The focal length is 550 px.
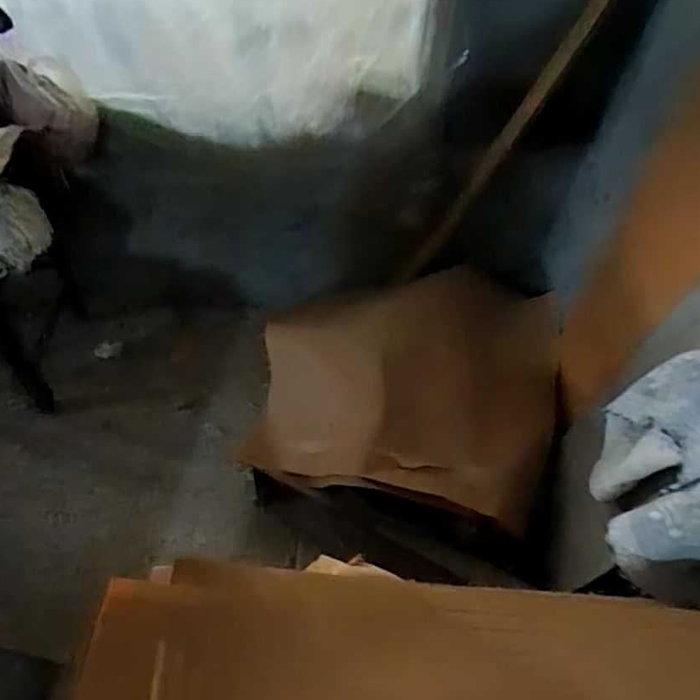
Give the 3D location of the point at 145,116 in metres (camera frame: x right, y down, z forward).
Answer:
(-0.481, -0.541, 1.337)

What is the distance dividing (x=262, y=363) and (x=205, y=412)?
249 mm

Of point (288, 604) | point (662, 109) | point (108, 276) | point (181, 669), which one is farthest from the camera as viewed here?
point (108, 276)

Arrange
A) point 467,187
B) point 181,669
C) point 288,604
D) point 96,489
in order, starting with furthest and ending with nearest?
point 467,187, point 96,489, point 288,604, point 181,669

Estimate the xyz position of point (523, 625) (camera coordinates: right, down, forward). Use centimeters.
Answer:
(19.1, 30.8, 59.8)

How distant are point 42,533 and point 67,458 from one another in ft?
0.714

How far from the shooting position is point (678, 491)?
0.688 meters

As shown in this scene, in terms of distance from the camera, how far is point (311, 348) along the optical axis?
5.809 feet

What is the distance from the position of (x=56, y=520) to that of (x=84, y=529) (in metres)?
0.072

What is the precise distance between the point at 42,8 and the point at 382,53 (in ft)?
2.284

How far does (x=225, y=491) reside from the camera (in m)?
1.357

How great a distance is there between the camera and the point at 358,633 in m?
0.572

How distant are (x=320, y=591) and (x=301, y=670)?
0.264 feet

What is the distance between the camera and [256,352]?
1744mm

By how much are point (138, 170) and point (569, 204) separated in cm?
109.9

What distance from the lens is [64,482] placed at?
135.9 centimetres

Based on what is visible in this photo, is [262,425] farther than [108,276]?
No

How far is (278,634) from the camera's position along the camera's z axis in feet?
1.844

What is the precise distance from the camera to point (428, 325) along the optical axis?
166.8 centimetres

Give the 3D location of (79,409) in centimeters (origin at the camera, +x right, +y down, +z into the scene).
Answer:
(-77.6, 17.5, 155.8)

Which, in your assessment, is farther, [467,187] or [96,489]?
[467,187]

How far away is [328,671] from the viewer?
55.3 cm

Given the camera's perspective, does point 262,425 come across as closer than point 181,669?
No
